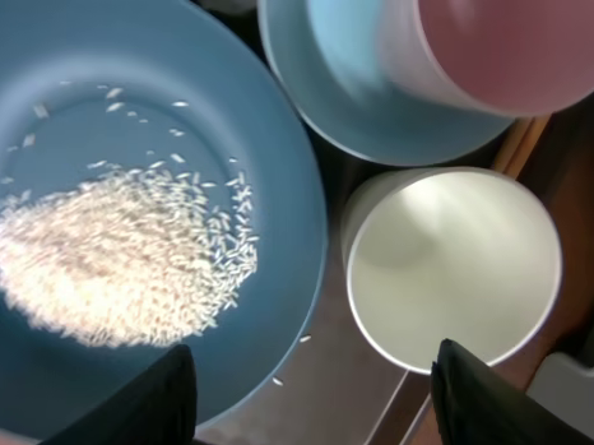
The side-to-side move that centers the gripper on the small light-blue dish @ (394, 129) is 1.7 inches to the right.
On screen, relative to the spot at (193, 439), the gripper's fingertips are higher.
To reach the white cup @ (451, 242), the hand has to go right.
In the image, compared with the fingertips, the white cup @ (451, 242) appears higher.
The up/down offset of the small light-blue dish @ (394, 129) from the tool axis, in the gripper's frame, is 1.2 inches up.
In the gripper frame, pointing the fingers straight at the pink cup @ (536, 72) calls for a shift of 3.1 inches to the right and 2.4 inches up.
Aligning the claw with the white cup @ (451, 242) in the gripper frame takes 2.9 inches to the right and 1.0 inches down.
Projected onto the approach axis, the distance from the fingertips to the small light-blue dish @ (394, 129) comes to 5.3 inches.
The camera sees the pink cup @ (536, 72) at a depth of 5.5 inches.
